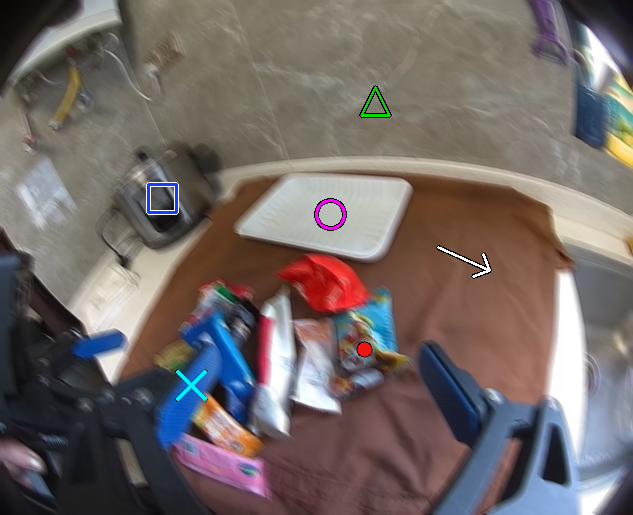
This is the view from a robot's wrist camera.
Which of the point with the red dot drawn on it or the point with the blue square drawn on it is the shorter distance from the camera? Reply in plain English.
Looks like the point with the red dot drawn on it.

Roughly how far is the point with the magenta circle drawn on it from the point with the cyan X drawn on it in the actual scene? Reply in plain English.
That's roughly 38.1cm.

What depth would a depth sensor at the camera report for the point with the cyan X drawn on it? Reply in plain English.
7.7cm from the camera.

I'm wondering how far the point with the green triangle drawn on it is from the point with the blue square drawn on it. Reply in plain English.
Around 47.1cm, point to point.

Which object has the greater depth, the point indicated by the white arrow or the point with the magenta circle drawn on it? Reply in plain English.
The point with the magenta circle drawn on it is further away.

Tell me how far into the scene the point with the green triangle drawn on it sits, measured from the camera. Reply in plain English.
I'd estimate 33.3cm.

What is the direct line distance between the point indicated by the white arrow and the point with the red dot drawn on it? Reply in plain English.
Around 21.1cm.

